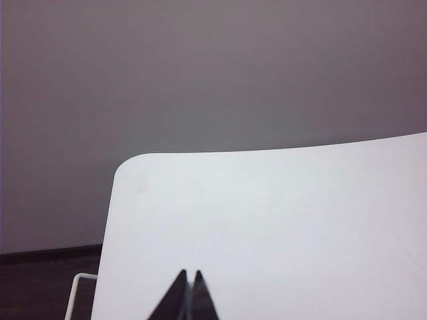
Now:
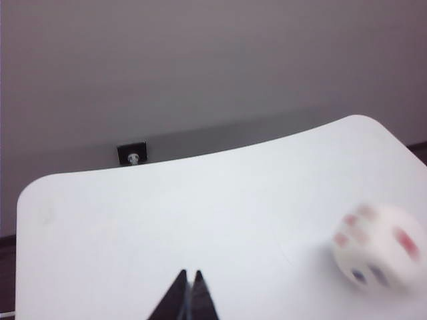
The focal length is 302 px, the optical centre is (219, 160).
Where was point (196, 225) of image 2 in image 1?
[294, 212]
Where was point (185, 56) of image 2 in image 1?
[281, 65]
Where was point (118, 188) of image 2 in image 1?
[210, 169]
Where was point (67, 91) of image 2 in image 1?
[168, 99]
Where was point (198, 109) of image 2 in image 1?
[290, 124]
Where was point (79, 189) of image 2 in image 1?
[173, 167]
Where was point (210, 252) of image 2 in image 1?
[312, 241]
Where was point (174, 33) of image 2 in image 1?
[272, 41]
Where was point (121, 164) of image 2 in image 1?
hidden
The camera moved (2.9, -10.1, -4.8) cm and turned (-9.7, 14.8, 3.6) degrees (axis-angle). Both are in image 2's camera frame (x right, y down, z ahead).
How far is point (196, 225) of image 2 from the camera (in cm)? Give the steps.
Same point in image 1: (294, 212)
Lens distortion: small
Corrected for the turn = (294, 212) rotated by (9.7, -14.8, -3.6) degrees = (215, 157)
Shift in y = 157 - 225 = -68 px
Pixels from centre = 157 - 160 = -3 px
Depth = (focal length * move down - pixels from centre * move ahead) / shift = (302 * (-10.1) - (-3) * (-4.8)) / (-68) = (-3050.2 - 14.4) / (-68) = -3064.6 / (-68) = 45.1 cm
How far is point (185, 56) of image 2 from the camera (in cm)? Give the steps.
Same point in image 1: (281, 65)
Lens distortion: small
Corrected for the turn = (281, 65) rotated by (9.7, -14.8, -3.6) degrees = (195, 6)
Shift in y = 6 - 56 = -50 px
Pixels from centre = 6 - 160 = -154 px
Depth = (focal length * move down - pixels from centre * move ahead) / shift = (302 * (-10.1) - (-154) * (-4.8)) / (-50) = (-3050.2 - 739.2) / (-50) = -3789.4 / (-50) = 75.8 cm
